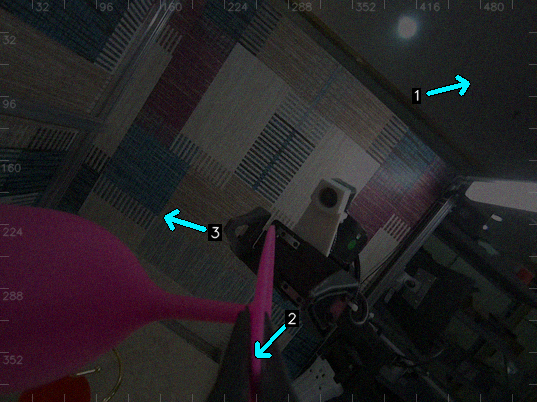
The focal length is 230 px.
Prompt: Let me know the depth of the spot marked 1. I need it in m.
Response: 1.913 m.

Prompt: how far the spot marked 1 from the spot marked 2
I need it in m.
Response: 2.618 m.

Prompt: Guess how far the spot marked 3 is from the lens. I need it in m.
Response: 0.719 m.

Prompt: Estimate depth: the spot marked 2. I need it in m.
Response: 0.070 m.

